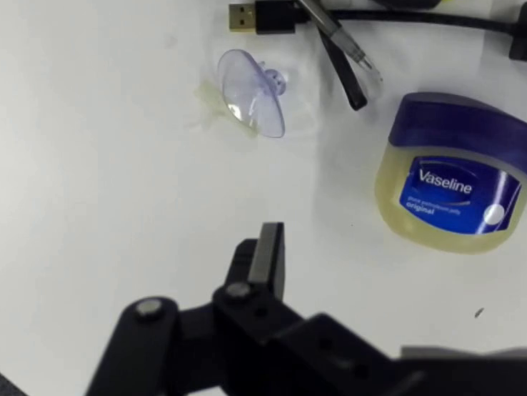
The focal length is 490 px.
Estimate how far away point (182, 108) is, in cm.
24.6
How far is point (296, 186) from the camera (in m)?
0.261
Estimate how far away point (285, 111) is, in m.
0.248
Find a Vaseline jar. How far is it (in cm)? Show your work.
Position in the image: (464, 156)
Opposite edges: (430, 246), (483, 103)
Span in the image = √((483 − 430)² + (246 − 103)²) = 153 px
Actual span ≈ 6.9 cm
Depth = focal length × actual span / span in the image = 490 × 6.9 / 153 = 22.1 cm
